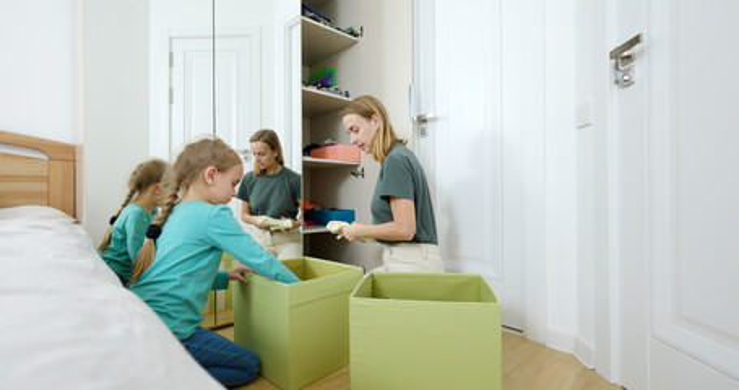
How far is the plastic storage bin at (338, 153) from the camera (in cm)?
202.5
